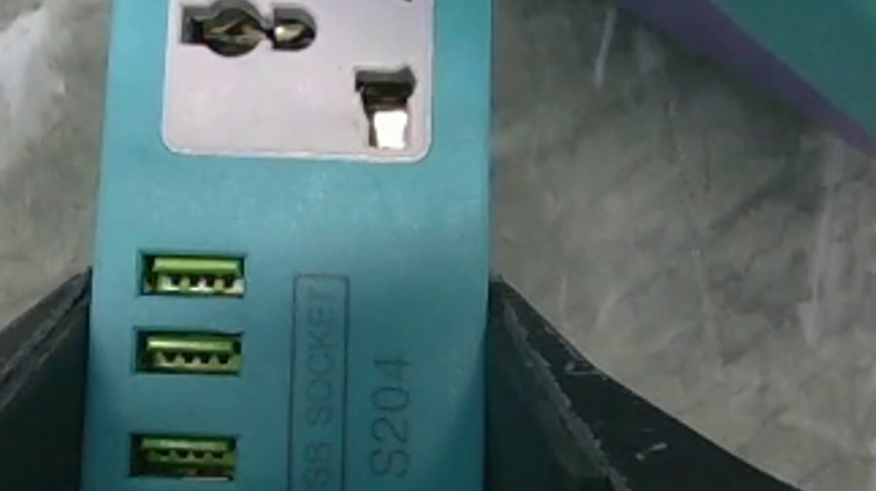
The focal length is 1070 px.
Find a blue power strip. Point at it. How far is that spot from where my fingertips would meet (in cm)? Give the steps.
Where the fingertips would meet: at (295, 301), depth ≈ 14.9 cm
Blue power strip: at (283, 446), depth ≈ 12.4 cm
Ahead = object depth − fingertip depth = 12.4 − 14.9 = -2.5 cm
Right of the fingertips ≈ 0.0 cm
Down from the fingertips ≈ 1.4 cm
Distance = √(ahead² + right² + down²) = √((-2.5)² + 0.0² + 1.4²) = 2.9 cm
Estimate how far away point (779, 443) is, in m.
0.193
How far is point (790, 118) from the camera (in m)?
0.203
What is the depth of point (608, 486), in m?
0.078
